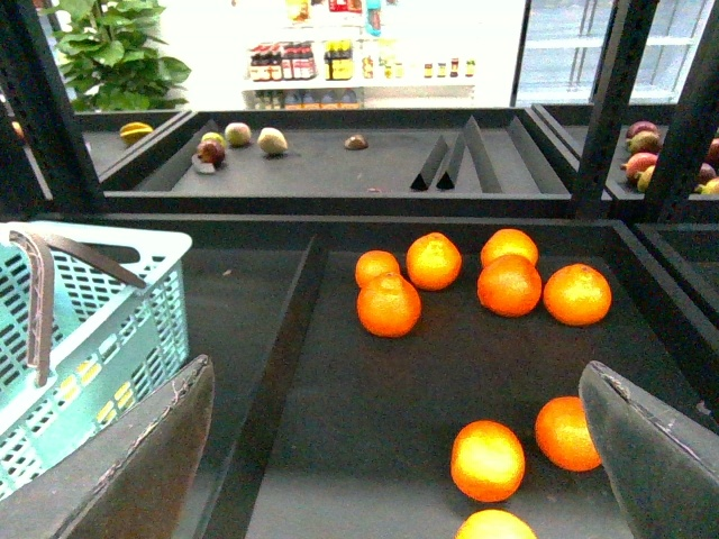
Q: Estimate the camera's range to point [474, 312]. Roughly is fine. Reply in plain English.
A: Point [474, 312] appears at a camera distance of 740 mm.
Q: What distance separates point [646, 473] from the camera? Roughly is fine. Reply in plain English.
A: The camera's distance to point [646, 473] comes out to 80 mm.
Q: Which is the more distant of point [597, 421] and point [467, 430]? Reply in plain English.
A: For point [597, 421] versus point [467, 430], the deeper object is point [467, 430].
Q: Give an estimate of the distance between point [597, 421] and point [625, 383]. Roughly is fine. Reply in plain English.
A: Going straight from point [597, 421] to point [625, 383] covers 11 mm.
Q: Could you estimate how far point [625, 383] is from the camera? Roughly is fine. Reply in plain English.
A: Point [625, 383] lies at roughly 89 mm from the camera.
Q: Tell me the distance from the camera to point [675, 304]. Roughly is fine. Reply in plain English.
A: From where the picture was taken, point [675, 304] is about 637 mm away.
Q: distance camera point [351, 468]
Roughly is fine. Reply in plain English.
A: Point [351, 468] is at a depth of 525 mm.
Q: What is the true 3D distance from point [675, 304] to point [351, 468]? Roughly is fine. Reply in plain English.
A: The real-world distance between point [675, 304] and point [351, 468] is approximately 512 mm.
